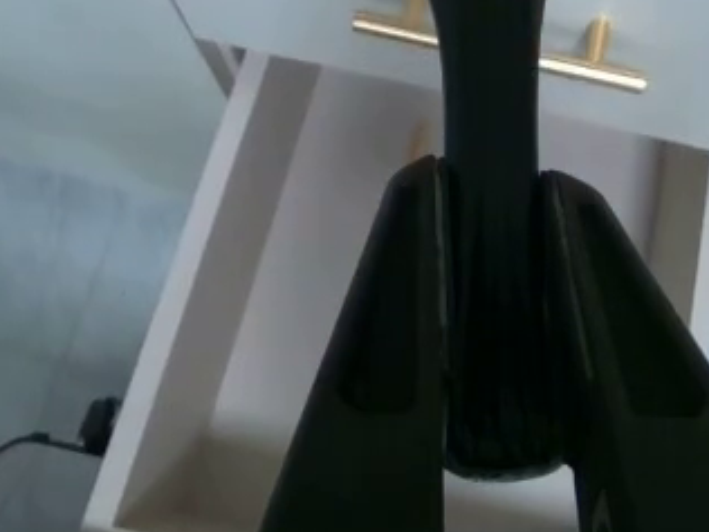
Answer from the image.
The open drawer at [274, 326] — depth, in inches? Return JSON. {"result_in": 23.3}
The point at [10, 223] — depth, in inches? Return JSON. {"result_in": 40.7}
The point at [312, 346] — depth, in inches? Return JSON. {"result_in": 23.2}
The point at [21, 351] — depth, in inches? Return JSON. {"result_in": 39.6}
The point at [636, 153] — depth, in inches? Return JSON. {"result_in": 23.0}
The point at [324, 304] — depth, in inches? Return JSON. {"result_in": 23.3}
